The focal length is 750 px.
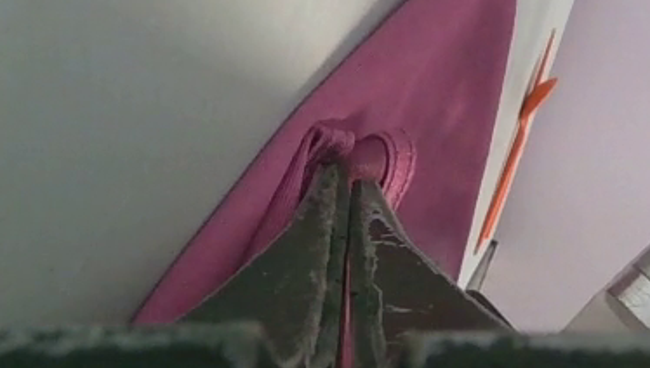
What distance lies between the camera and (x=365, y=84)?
15.7cm

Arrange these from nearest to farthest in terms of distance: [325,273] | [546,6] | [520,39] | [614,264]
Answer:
1. [325,273]
2. [520,39]
3. [546,6]
4. [614,264]

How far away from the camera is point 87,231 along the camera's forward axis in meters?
0.092

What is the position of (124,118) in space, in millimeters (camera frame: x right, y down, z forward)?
(-24, -8, 89)

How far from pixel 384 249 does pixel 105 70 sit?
4.4cm

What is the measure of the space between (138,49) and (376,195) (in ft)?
0.180

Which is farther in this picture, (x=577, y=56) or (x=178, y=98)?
(x=577, y=56)

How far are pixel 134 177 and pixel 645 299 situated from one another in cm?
14.1

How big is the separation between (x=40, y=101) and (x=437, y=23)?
4.71 inches

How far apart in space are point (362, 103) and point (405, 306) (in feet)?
0.264

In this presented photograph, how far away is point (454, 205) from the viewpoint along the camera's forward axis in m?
0.227

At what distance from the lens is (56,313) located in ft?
0.305

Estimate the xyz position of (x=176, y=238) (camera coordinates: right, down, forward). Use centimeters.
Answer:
(-2.2, 0.8, 11.4)

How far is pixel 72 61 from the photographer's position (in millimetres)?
77

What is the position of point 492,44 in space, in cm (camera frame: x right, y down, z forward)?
(4.7, -3.9, 20.4)

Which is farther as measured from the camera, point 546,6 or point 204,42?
point 546,6

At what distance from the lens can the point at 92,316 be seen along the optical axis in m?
0.101

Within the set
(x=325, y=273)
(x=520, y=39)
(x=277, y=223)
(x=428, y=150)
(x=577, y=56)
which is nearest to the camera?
(x=325, y=273)

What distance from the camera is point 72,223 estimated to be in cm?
8.8

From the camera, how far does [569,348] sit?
34mm

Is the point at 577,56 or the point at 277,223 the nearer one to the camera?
the point at 277,223

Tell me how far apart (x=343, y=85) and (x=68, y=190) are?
3.02 inches

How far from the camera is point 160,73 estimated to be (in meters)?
0.092
